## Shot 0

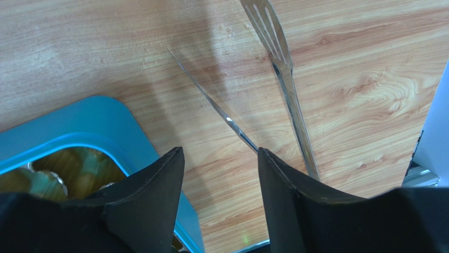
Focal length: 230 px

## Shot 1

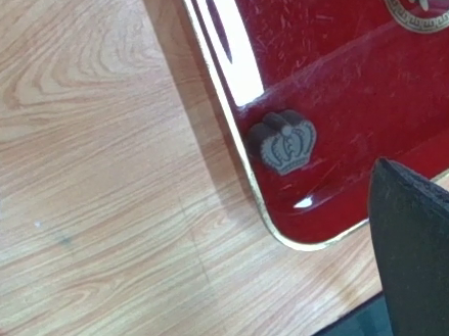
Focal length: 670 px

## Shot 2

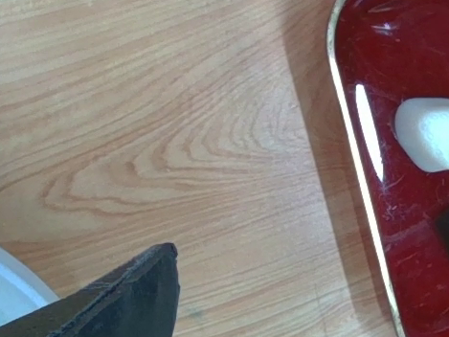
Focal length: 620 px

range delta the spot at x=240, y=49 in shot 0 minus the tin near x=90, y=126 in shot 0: 5 cm
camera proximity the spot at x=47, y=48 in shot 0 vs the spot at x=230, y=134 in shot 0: the spot at x=47, y=48 in shot 0
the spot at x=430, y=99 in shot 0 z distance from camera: 26 cm
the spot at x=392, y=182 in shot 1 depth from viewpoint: 14 cm
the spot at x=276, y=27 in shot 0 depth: 17 cm
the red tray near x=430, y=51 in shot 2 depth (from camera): 24 cm
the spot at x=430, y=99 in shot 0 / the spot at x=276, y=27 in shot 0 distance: 22 cm
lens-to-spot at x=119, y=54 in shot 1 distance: 25 cm
